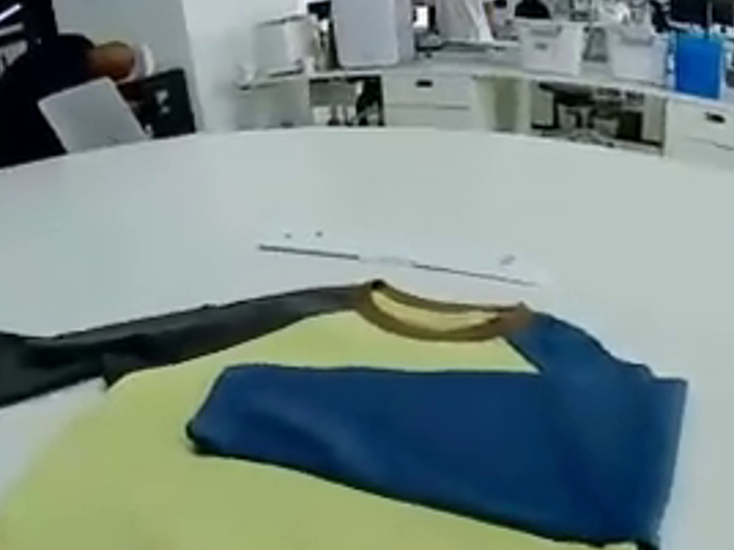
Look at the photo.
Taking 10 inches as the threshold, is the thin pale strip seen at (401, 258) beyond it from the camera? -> Yes.
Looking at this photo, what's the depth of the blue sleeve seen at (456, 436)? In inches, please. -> 12.1 inches.
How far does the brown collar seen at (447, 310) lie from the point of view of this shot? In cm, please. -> 44.3 centimeters.
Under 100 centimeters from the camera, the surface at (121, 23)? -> No.
